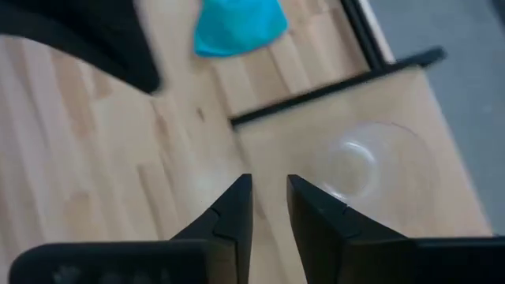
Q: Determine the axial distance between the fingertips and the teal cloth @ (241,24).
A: 34.7cm
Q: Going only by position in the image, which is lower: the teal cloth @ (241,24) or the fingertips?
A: the fingertips
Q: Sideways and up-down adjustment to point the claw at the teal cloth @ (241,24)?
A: 2.8cm to the left; 8.5cm up
